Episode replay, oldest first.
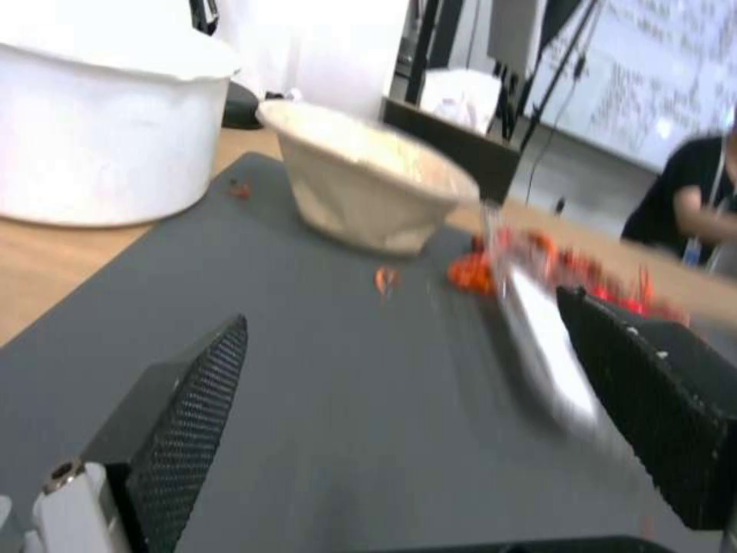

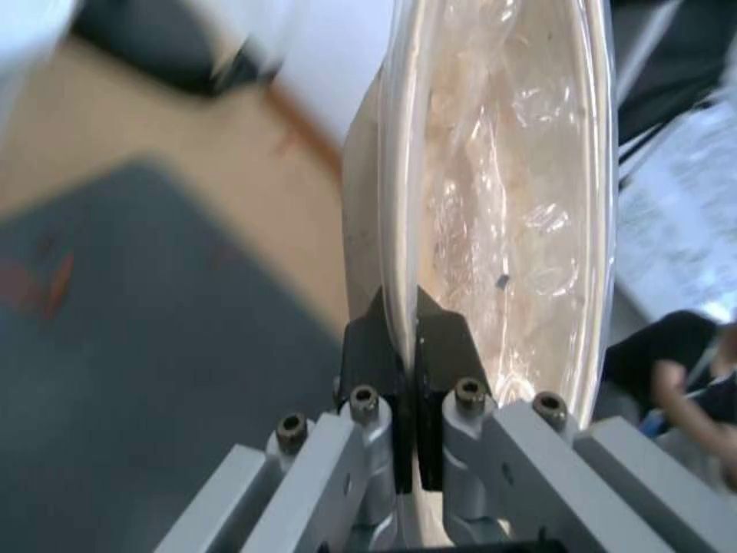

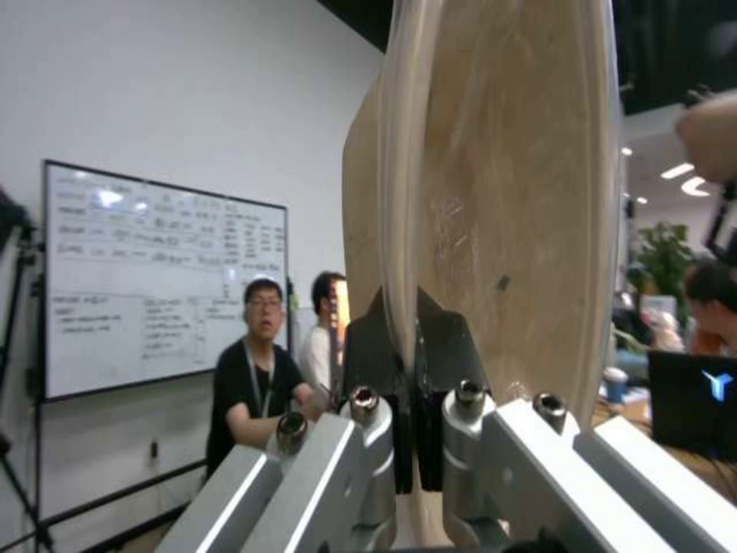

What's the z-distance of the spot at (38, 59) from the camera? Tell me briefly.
I'd say 195.7 centimetres.
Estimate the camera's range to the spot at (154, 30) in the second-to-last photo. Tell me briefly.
16.1 centimetres or so.
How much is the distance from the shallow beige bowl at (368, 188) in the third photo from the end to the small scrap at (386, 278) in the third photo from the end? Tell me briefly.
About 6.1 centimetres, straight-line.
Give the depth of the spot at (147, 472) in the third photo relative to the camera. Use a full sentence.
The spot at (147, 472) in the third photo sits about 231.3 centimetres away.
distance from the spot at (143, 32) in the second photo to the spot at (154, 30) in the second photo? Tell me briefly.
It comes to 0.5 centimetres.
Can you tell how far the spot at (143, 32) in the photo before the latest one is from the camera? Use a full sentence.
The camera is 15.7 centimetres from the spot at (143, 32) in the photo before the latest one.
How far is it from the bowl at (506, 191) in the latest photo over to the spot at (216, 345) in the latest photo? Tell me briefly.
approx 257.7 centimetres
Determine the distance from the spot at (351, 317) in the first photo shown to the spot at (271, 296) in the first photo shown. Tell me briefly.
They're about 5.8 centimetres apart.
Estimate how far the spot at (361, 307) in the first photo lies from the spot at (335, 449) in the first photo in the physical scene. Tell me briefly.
Close to 11.0 centimetres.
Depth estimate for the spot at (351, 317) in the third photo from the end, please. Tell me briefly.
26.9 centimetres from the camera.
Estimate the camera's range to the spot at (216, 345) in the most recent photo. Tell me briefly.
About 249.3 centimetres from the camera.
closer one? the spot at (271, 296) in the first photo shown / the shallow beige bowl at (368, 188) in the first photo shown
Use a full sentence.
The closer one is the spot at (271, 296) in the first photo shown.
